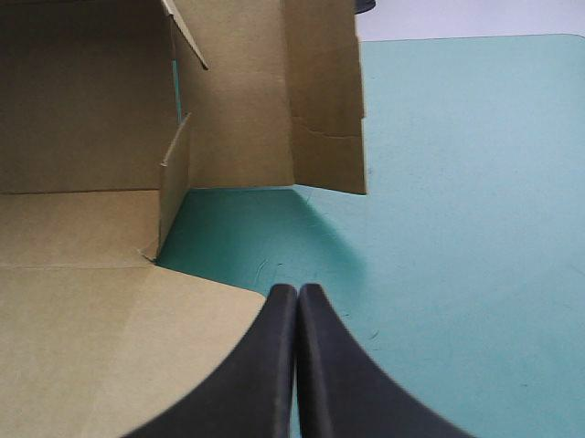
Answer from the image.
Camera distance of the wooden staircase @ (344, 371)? Not in the image.
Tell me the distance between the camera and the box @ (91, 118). About 40.8 cm.
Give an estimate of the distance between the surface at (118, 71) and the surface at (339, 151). About 20.3 cm.
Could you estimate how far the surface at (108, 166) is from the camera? About 42.5 cm.
